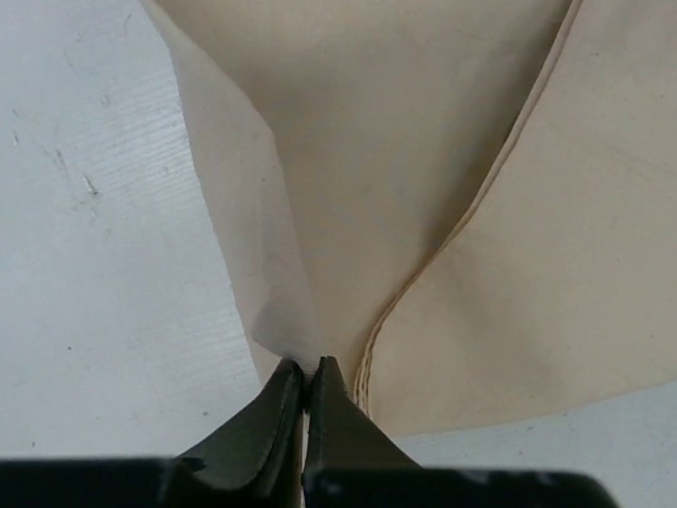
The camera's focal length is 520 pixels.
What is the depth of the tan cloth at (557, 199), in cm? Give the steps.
Physical size ≈ 18.3 cm
Edges: (557, 45), (557, 409)
Size in pixels = 409 - 45 = 364 px
Depth = focal length · physical size / size in pixels = 520 · 18.3 / 364 = 26.1 cm
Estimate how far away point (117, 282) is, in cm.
29.0
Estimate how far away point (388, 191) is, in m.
0.28
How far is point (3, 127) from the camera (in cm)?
25.8
